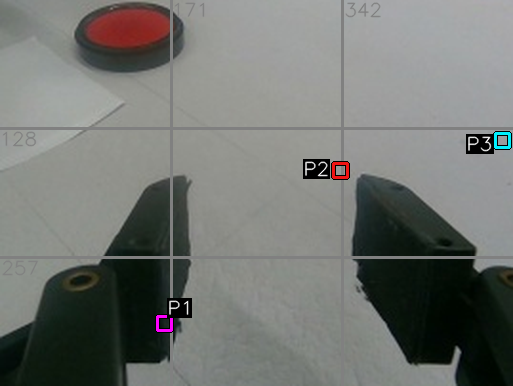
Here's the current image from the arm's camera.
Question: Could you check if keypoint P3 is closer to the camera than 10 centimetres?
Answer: no

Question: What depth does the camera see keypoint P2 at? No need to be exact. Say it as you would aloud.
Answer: twenty centimetres

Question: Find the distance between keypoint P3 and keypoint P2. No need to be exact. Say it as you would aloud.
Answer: nine centimetres

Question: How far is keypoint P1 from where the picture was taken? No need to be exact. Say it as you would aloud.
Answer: eight centimetres

